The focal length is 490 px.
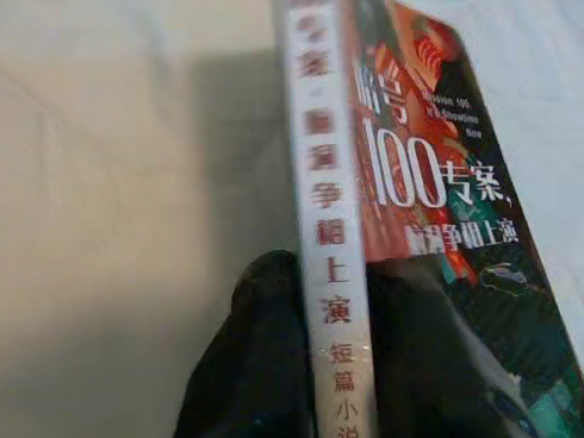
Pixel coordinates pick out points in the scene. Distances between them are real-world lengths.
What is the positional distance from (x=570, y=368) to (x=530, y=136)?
92 mm

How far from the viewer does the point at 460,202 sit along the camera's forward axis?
132 millimetres

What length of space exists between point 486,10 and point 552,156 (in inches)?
2.84

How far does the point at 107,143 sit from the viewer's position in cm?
14.4

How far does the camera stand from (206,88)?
0.16m

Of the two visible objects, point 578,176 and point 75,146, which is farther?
point 578,176

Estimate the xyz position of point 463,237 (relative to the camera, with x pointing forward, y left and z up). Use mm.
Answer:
(127, -45, -5)

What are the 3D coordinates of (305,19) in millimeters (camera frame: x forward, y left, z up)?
(79, -2, 32)

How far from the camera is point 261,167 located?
152 millimetres

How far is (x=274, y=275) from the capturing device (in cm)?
7.8

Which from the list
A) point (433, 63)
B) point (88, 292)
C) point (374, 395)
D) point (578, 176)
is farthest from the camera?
point (578, 176)

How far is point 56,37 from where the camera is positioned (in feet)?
0.50

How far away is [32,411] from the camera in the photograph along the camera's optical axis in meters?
0.11

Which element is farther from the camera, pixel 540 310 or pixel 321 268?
pixel 540 310

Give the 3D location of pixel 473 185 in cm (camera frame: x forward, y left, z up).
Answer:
(14.1, -5.3, 1.0)

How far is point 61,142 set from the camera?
140 mm

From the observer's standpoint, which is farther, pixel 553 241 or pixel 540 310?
pixel 553 241

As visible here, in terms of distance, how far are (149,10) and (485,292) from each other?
0.14m

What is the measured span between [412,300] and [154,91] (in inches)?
4.57

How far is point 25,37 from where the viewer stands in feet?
0.49

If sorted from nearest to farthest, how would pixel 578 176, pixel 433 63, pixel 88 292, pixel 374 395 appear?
pixel 374 395 → pixel 88 292 → pixel 433 63 → pixel 578 176

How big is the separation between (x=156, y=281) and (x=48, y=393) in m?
0.04

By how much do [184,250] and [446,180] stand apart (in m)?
0.07
